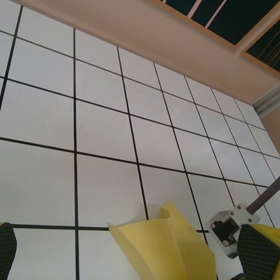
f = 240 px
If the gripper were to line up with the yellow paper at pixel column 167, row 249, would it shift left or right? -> right
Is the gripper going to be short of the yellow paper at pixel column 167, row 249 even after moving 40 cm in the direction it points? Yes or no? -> No
